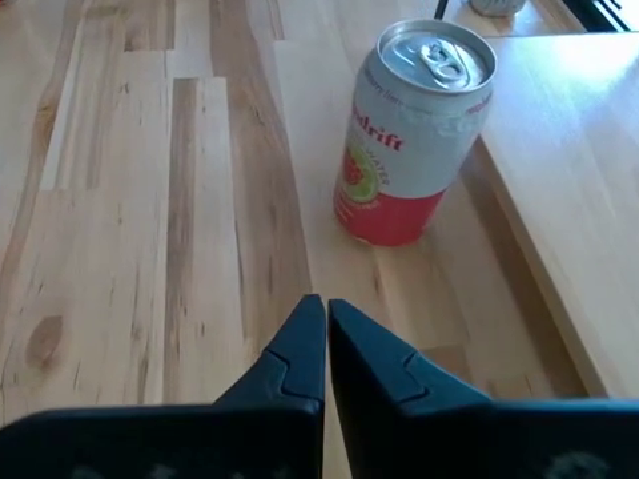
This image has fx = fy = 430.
depth of the spot at pixel x=264, y=156
(Unit: cm)
Answer: 31.9
Does the spot at pixel x=542, y=133 lie farther from the camera than the spot at pixel x=76, y=329?
Answer: yes
For this image, is the camera closer to the spot at pixel x=380, y=301 or not, when compared with the spot at pixel x=43, y=120?
Answer: yes
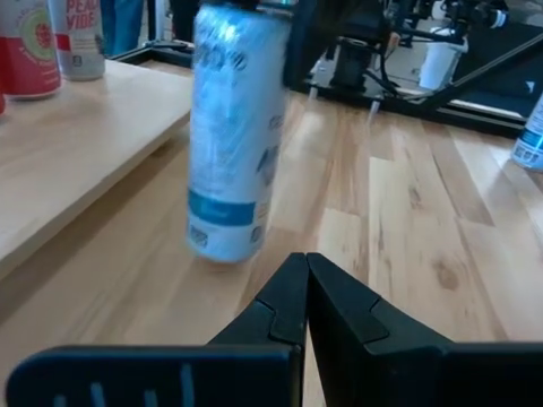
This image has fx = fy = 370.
depth of the spot at pixel x=384, y=239
(Unit: cm)
Answer: 33.0
Does the spot at pixel x=121, y=266 lie farther from the camera than the spot at pixel x=145, y=344?
Answer: yes
For this image, is the camera closer to the spot at pixel x=475, y=165 or not, when compared with the spot at pixel x=457, y=331?
Answer: no
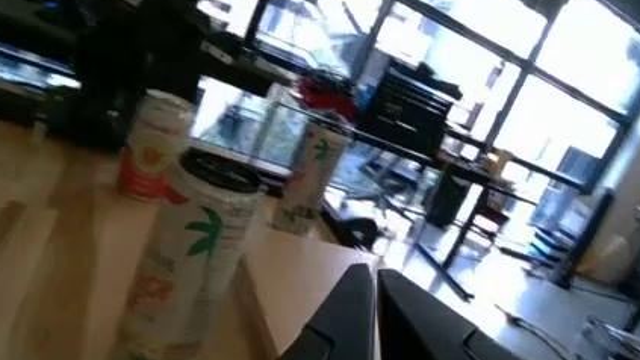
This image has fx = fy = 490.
depth of the spot at pixel x=105, y=239
(Unit: cm)
Answer: 47.9
Does the spot at pixel x=34, y=351 lie farther from the camera than the spot at pixel x=67, y=144?
Answer: no
For this image, is the camera closer to the spot at pixel x=463, y=248 or not, when compared with the spot at pixel x=156, y=164?
Answer: no
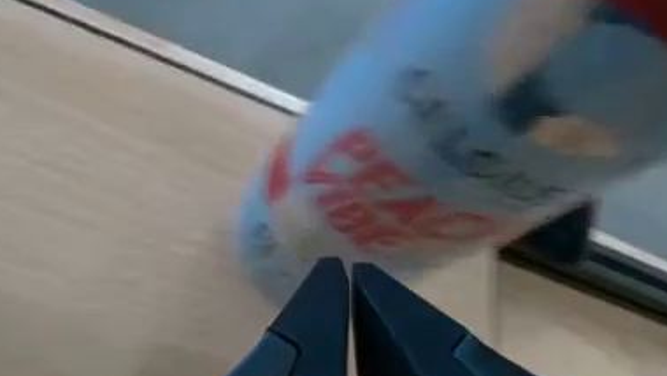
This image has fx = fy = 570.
depth of the spot at pixel x=601, y=144
(Unit: cm)
Answer: 9.1
Does the spot at pixel x=625, y=289 lie farther from the camera than the spot at pixel x=160, y=280?
Answer: yes
For this image, is the camera closer to the spot at pixel x=548, y=371 or not, when compared with the spot at pixel x=344, y=4?
Answer: yes
